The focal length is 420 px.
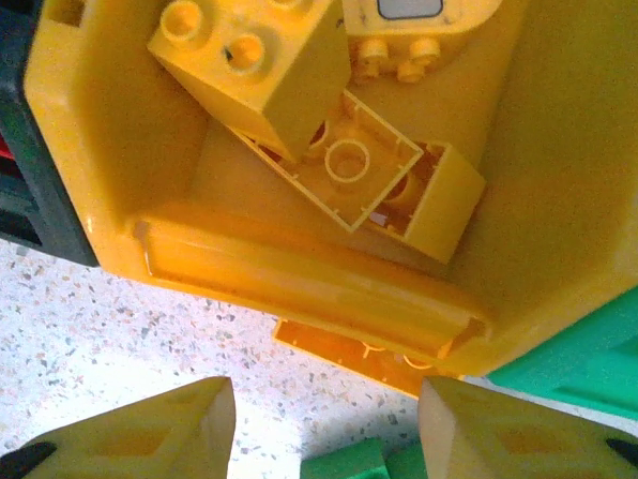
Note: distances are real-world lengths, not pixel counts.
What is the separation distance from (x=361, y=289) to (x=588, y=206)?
0.052 m

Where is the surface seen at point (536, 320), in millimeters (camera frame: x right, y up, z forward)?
(46, -17, 88)

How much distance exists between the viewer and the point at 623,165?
75 millimetres

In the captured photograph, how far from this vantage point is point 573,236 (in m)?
0.083

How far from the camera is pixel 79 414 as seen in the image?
159 mm

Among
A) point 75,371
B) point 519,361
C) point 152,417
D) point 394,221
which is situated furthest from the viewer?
point 75,371

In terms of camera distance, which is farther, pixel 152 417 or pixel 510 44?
pixel 510 44

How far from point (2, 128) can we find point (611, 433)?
120mm

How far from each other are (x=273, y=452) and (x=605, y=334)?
0.410 feet

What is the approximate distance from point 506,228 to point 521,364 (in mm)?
35

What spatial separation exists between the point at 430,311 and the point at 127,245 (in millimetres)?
78

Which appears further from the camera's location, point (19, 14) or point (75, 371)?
point (75, 371)

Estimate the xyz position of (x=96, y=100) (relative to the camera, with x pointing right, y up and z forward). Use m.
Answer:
(-0.043, 0.027, 0.080)

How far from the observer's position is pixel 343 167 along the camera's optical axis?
0.416ft

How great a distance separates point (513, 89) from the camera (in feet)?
0.431

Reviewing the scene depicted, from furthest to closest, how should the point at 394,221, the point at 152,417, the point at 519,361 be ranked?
the point at 394,221 > the point at 519,361 > the point at 152,417

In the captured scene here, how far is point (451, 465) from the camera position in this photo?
7.3 cm

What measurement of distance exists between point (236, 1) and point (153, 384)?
135 millimetres

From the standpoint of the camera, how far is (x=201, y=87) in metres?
0.094

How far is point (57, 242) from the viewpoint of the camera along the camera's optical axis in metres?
0.113

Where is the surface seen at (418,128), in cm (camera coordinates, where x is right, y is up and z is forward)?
(3.4, 3.8, 14.2)

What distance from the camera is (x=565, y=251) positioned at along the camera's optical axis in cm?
8.4

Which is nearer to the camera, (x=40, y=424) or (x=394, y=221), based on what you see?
(x=394, y=221)
